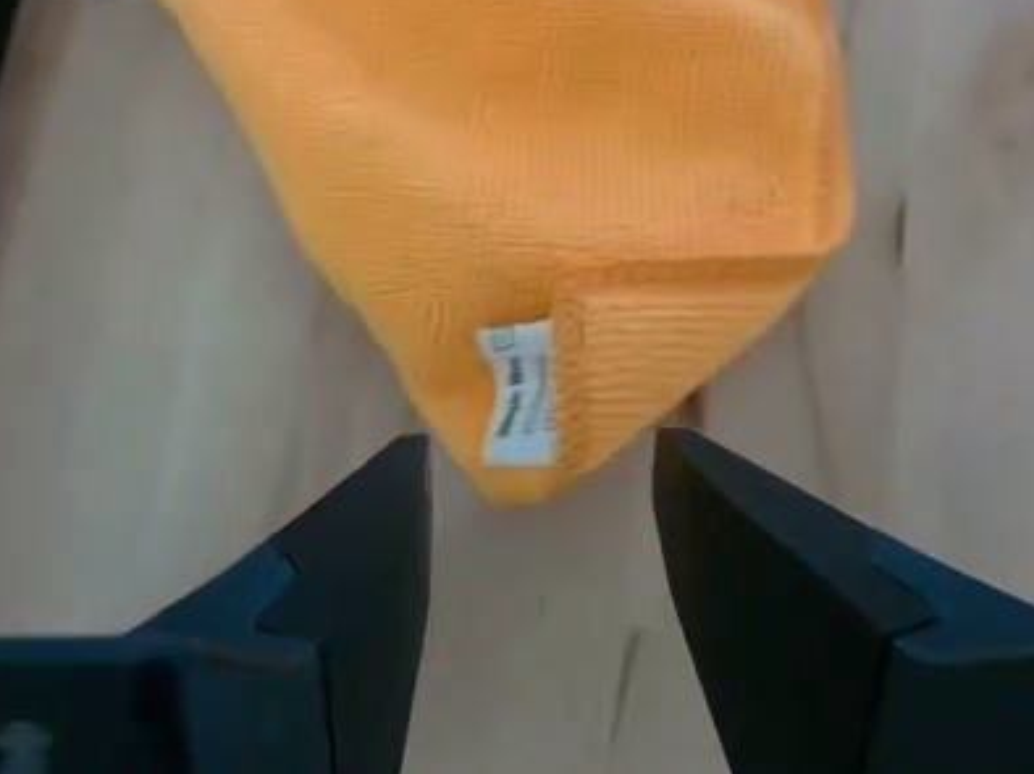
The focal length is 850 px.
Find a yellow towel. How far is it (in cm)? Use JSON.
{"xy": [507, 22], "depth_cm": 15.1}
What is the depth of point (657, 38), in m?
0.15
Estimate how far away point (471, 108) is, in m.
0.15
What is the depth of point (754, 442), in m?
0.15
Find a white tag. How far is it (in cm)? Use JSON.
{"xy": [513, 342], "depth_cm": 14.0}
